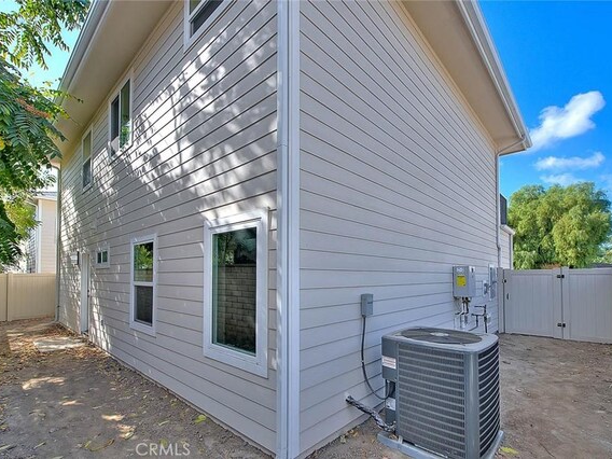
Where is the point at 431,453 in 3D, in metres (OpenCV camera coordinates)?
(0.98, 1.75, 2.91)

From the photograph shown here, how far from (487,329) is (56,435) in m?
7.42

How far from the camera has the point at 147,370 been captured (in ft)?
16.3

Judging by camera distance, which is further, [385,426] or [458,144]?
[458,144]

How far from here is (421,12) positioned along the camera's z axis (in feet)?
16.2

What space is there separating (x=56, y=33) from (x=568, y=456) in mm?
10108

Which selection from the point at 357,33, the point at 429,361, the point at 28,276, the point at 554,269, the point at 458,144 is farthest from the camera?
the point at 28,276

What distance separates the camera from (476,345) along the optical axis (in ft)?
9.67

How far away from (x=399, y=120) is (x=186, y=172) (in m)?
2.68

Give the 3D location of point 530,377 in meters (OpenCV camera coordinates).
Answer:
(3.05, 2.02, 5.10)

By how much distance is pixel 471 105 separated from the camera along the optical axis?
24.0ft

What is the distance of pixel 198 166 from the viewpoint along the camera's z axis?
404 centimetres

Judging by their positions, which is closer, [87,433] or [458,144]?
[87,433]

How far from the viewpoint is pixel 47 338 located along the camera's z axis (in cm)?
804

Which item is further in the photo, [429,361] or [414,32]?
[414,32]

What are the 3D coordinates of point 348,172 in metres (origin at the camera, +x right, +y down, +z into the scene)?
(0.41, -0.55, 3.59)

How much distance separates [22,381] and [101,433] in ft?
8.42

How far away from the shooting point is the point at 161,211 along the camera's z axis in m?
4.81

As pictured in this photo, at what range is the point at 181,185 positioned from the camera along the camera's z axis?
4.36 m

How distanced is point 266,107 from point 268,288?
1.51 metres

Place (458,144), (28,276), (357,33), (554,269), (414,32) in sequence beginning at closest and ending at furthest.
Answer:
(357,33), (414,32), (458,144), (554,269), (28,276)

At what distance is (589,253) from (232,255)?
29.3 meters

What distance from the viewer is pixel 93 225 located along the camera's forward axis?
7.62 meters
